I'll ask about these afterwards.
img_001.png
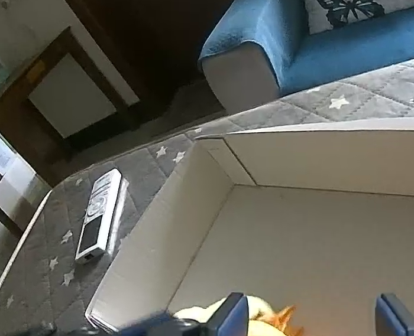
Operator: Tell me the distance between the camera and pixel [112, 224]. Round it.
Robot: 56 cm
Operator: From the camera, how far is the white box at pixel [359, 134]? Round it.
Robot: 28 cm
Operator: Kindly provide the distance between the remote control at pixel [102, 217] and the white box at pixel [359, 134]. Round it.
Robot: 37 cm
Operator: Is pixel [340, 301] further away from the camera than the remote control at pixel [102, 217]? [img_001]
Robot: No
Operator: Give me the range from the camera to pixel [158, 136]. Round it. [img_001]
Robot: 248 cm
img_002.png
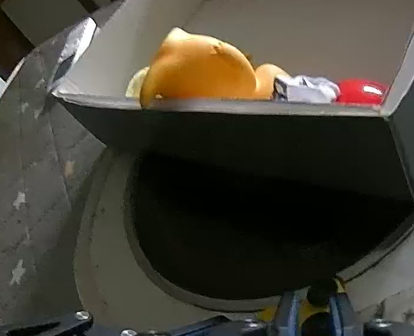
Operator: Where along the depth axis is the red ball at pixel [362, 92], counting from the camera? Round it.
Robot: 22 cm
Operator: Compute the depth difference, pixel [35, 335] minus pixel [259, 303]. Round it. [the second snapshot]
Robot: -3 cm
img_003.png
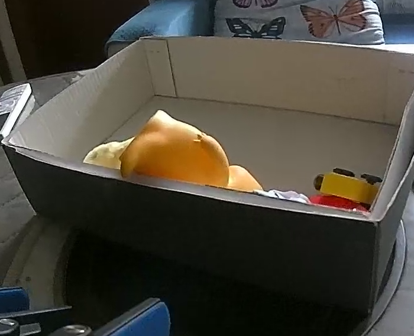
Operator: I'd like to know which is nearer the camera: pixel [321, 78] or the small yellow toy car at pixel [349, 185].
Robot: The small yellow toy car at pixel [349, 185]
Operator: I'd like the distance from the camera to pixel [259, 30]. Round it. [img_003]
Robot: 151 cm
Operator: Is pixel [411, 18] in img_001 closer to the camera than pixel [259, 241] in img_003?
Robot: No
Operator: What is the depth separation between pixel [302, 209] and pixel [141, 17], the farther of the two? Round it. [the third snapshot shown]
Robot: 118 cm
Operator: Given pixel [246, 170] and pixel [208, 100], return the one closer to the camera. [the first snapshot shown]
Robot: Pixel [246, 170]
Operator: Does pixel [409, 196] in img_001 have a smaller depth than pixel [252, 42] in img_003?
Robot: Yes
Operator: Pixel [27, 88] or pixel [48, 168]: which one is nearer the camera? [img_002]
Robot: Pixel [48, 168]
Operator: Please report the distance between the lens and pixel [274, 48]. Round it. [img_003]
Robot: 36 cm
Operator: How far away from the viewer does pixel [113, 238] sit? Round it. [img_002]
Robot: 31 cm
